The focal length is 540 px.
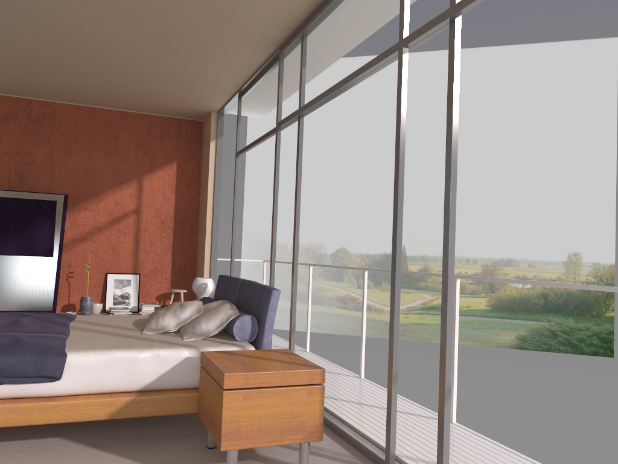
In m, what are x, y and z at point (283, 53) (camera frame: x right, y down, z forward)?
(-0.24, -1.69, 5.08)

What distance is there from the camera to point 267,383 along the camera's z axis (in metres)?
2.79

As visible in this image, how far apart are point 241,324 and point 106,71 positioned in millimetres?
3855

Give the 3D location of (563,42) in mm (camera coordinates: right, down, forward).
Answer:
(10468, -7767, 21971)

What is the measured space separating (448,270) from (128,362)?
6.42 feet

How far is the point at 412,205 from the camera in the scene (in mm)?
23475

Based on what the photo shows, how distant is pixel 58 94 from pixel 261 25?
12.3 ft

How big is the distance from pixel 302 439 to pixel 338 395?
4.76 feet

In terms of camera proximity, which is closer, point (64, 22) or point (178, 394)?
point (178, 394)

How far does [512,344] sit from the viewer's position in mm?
21950

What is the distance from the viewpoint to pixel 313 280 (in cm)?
2465

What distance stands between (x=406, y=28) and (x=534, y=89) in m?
21.6

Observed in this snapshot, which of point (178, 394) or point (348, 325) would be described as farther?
point (348, 325)

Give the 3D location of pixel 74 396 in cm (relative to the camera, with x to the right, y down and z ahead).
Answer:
(-136, 95, 311)

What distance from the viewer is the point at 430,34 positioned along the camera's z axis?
9.33 ft

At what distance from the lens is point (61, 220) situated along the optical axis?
274 inches

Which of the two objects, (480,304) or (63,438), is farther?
(480,304)

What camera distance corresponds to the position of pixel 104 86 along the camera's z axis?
260 inches

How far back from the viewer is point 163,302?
7832 millimetres

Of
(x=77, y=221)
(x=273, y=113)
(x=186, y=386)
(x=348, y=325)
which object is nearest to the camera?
(x=186, y=386)

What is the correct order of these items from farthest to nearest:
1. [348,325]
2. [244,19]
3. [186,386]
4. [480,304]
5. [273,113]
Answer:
[273,113], [348,325], [480,304], [244,19], [186,386]

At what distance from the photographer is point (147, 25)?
475 centimetres

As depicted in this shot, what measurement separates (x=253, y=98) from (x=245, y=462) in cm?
489
